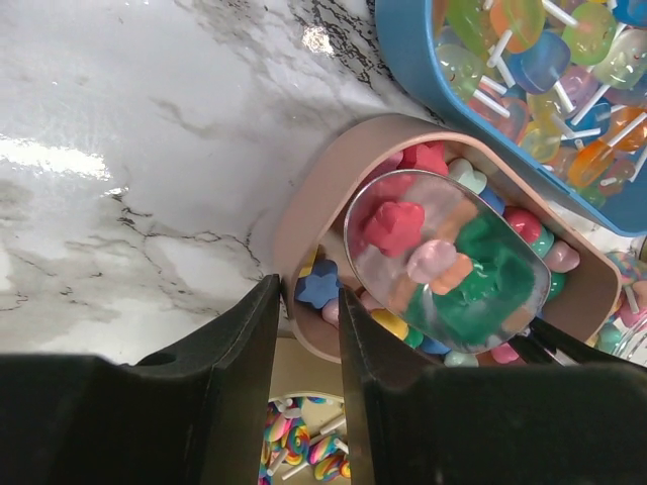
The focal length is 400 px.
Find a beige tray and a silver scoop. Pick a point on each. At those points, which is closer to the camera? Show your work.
Beige tray: pixel (580, 310), depth ≈ 23.1 cm
Silver scoop: pixel (472, 323), depth ≈ 17.8 cm
Depths: 17.8 < 23.1
Closer: silver scoop
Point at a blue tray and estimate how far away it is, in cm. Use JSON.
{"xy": [402, 20], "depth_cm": 12.1}
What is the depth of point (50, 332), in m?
0.164
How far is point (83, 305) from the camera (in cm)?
16.3
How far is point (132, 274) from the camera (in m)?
0.164
